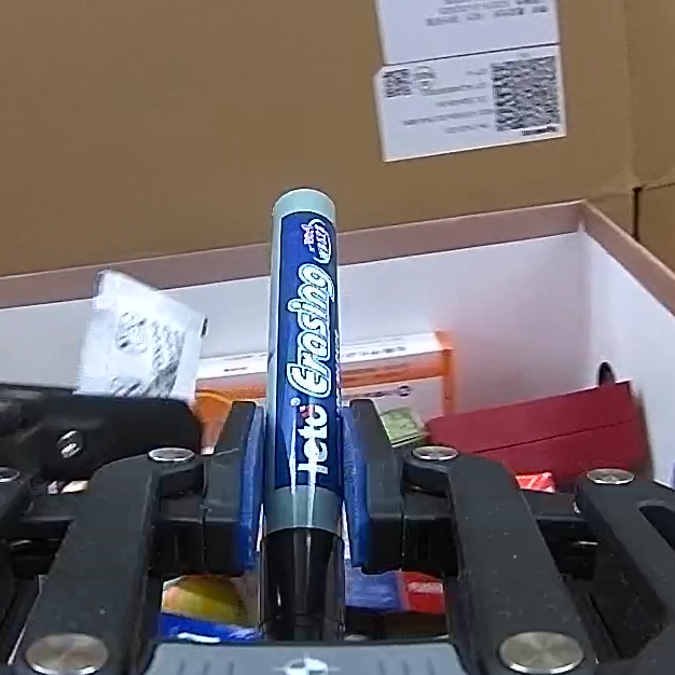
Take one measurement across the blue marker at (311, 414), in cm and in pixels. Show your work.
Actual size ≈ 1.2 cm
Endpoints: (265, 414), (339, 414)
Size in the image = 339 - 265 = 74 px
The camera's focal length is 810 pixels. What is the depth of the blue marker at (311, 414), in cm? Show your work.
Distance from the camera = focal length × actual size / size in the image = 810 × 1.2 / 74 = 13.1 cm
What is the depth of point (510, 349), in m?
0.357
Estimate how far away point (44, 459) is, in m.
0.117
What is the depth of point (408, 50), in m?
0.323
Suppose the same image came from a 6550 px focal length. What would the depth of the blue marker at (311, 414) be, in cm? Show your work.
Distance from the camera = focal length × actual size / size in the image = 6550 × 1.2 / 74 = 106.2 cm
